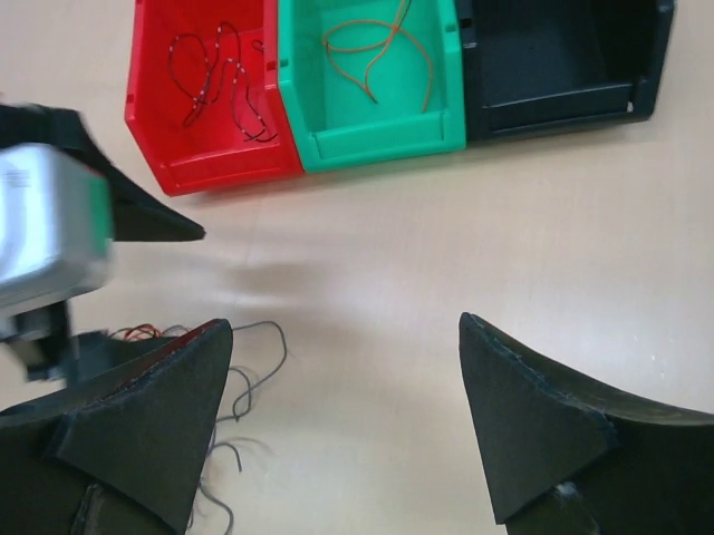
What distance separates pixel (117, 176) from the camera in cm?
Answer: It's 22.4 cm away.
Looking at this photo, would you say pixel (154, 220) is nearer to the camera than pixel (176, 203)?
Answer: yes
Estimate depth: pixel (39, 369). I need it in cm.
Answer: Pixel (39, 369) sits about 20.3 cm away.
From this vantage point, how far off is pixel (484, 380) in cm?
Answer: I'd estimate 12.0 cm.
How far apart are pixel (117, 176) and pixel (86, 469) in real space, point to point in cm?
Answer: Around 19.0 cm, point to point.
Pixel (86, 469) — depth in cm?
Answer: It's about 7.1 cm away.
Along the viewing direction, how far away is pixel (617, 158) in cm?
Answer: Maybe 31.3 cm.
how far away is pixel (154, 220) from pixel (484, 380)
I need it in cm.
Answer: Somewhere around 21.8 cm.
